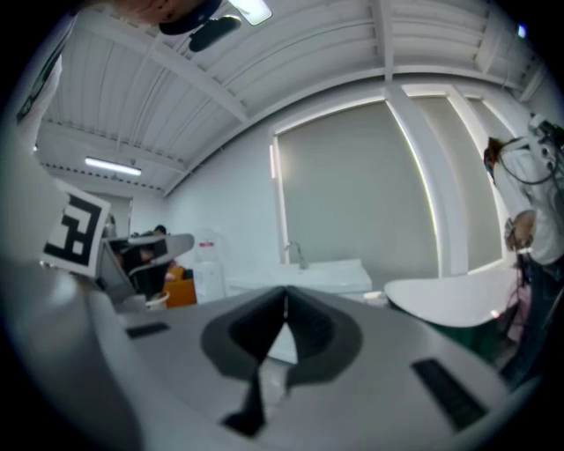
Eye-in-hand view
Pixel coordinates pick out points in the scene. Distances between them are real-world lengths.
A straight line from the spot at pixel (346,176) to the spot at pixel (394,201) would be 0.51m long.
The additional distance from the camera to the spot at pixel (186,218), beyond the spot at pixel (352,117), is 1.29m.
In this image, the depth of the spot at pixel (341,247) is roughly 1.21m.
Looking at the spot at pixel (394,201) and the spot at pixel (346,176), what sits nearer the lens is the spot at pixel (394,201).
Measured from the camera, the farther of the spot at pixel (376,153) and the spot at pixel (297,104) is the spot at pixel (297,104).
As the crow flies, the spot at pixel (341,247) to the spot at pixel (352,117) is 1.48m.
